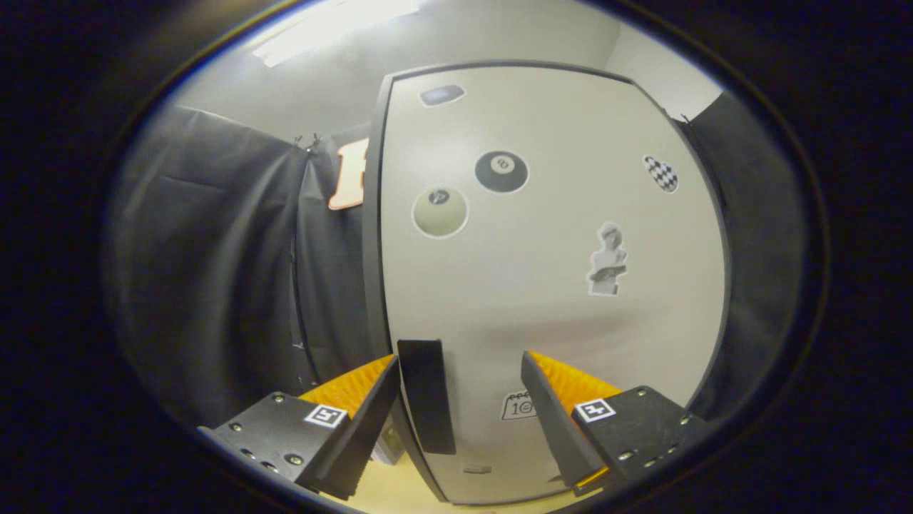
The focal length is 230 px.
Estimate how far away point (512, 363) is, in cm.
14.9
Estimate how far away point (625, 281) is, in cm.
14.9
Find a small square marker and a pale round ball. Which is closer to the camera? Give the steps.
Small square marker: pixel (595, 410), depth: about 6.5 cm
Pale round ball: pixel (439, 211), depth: about 15.2 cm
Compare the depths: 6.5 < 15.2
Closer: small square marker
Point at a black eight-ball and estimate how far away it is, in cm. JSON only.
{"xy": [501, 171], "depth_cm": 15.1}
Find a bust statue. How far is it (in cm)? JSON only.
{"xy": [608, 260], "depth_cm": 15.0}
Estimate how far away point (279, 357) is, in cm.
42.8
